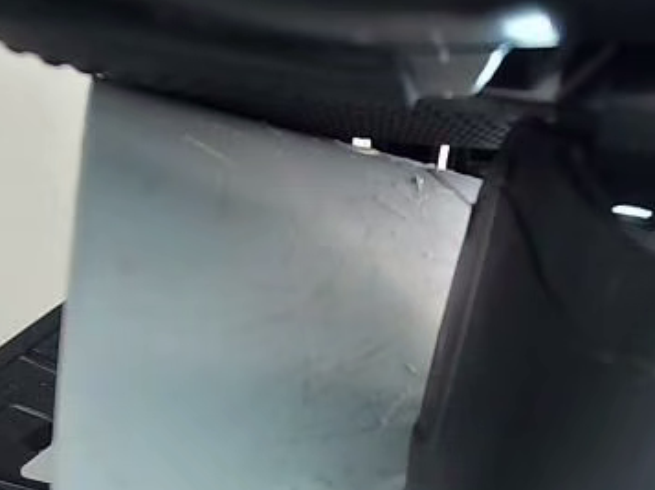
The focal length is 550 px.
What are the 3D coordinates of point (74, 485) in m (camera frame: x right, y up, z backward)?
(-0.038, -0.036, -0.089)

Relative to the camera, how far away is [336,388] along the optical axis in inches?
3.64

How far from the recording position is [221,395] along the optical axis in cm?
9.0

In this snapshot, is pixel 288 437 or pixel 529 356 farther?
pixel 288 437

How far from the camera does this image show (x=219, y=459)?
0.296 feet

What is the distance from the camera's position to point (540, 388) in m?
0.058

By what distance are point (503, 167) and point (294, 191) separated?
0.039 m

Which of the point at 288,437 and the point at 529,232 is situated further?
the point at 288,437

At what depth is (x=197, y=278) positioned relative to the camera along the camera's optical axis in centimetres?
8.8

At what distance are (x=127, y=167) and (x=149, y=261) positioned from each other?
0.014 metres

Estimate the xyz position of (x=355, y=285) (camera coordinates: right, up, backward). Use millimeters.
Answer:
(5, -7, -94)

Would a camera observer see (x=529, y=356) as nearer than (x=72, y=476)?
Yes

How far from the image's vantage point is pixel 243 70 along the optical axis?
0.061 metres

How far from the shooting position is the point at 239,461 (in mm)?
91

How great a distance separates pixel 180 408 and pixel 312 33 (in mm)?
61

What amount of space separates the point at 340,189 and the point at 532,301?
4.4 cm

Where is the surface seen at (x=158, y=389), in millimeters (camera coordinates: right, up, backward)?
(-25, -22, -88)

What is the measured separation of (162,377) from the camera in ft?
0.290

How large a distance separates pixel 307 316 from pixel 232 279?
13 mm

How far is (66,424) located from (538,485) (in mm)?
68

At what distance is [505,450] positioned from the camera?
63 mm
